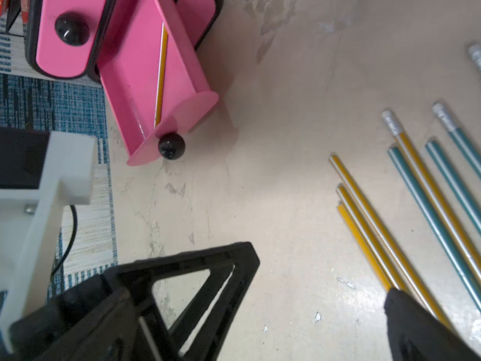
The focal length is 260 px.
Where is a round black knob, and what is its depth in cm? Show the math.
Position in the image: (71, 28)
Endpoints: (59, 37), (85, 22)
Size in pixels = √((85 - 59)² + (37 - 22)²) = 30 px
Actual size ≈ 3.0 cm
Depth = focal length × actual size / size in pixels = 260 × 3.0 / 30 = 26.0 cm
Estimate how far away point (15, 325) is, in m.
0.100
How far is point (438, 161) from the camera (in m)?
0.179
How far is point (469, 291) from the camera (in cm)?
16.9
